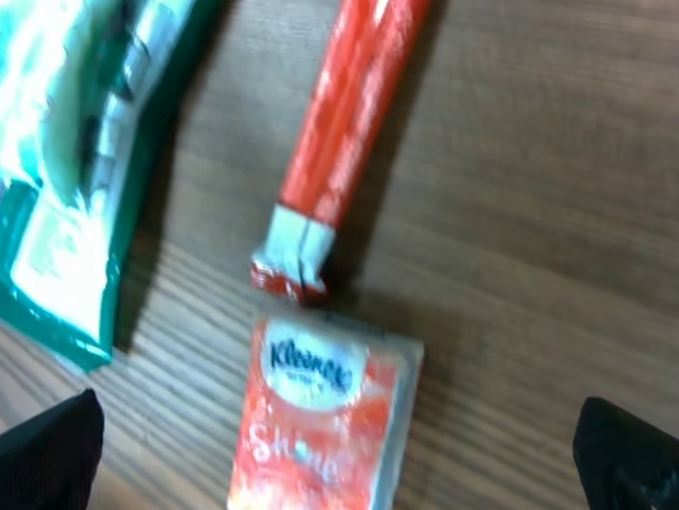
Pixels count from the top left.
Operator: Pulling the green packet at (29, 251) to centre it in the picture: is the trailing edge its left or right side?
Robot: left
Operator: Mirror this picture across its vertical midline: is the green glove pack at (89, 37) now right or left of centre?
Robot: right
